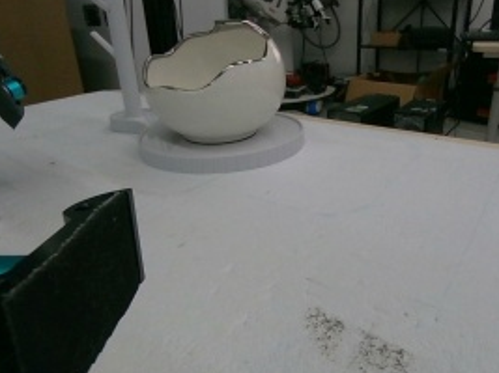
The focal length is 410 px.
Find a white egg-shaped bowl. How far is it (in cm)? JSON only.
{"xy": [213, 81], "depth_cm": 32.9}
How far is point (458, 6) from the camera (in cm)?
260.4
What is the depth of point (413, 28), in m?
2.553
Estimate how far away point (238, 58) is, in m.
0.407
